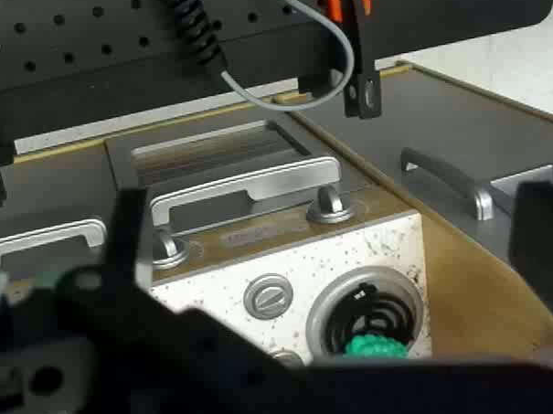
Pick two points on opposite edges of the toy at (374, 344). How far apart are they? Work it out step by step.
Actual span ≈ 6.9 cm
Edges: (345, 344), (407, 346)
Span in the image = √((407 - 345)² + (346 - 344)²) = 62 px
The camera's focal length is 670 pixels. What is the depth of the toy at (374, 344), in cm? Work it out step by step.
Distance from the camera = focal length · actual span / span in the image = 670 · 6.9 / 62 = 74.6 cm
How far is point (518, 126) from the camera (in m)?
0.92
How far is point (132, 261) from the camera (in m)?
0.12
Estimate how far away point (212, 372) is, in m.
0.09
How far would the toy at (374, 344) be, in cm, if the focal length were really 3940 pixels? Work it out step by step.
Distance from the camera = focal length · actual span / span in the image = 3940 · 6.9 / 62 = 438.5 cm
